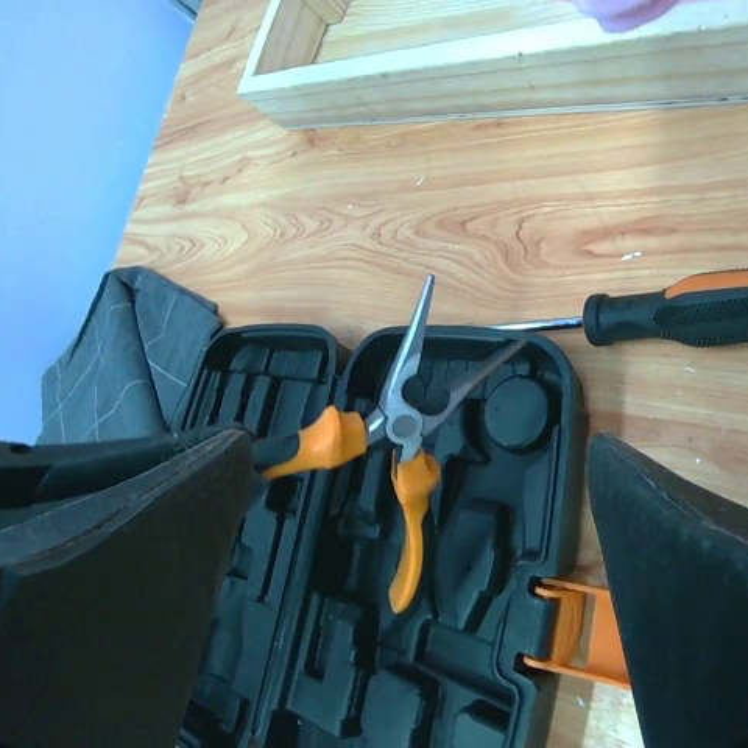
Query: what's the forward distance to the screwdriver at (722, 307) from the fingertips along the approach axis
Reply in plain English.
Result: About 9.2cm along the axis.
Query: Left/right offset of the black tool case at (310, 666) with respect to the end effector? Reply in plain English.
Result: Probably 6.3cm left.
Query: Within 3.5cm, is the end effector aimed at the pliers at (338, 437)? Yes or no?
Result: no
Query: To grab the screwdriver at (722, 307), do I steer left or right? Reply in plain English.
Result: Right, no doubt.
